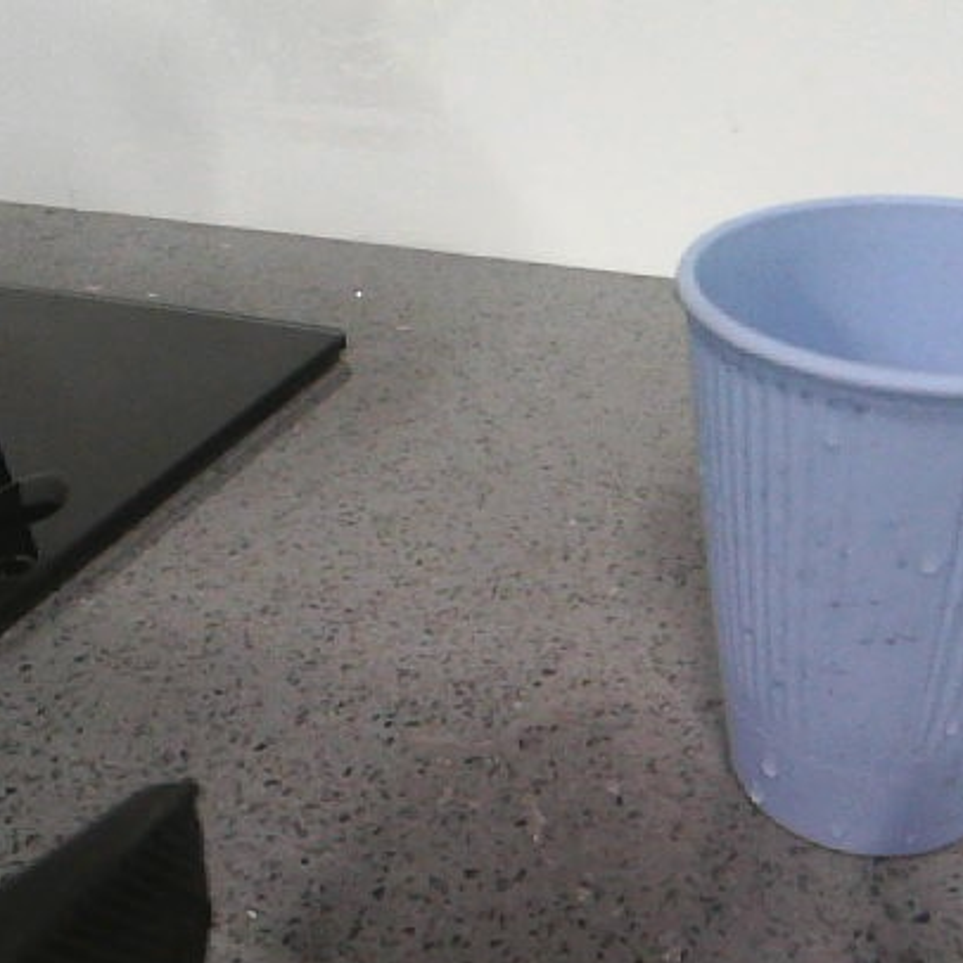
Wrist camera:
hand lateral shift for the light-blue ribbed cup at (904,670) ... Right by 39 mm.
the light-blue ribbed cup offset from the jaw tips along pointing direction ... 62 mm.
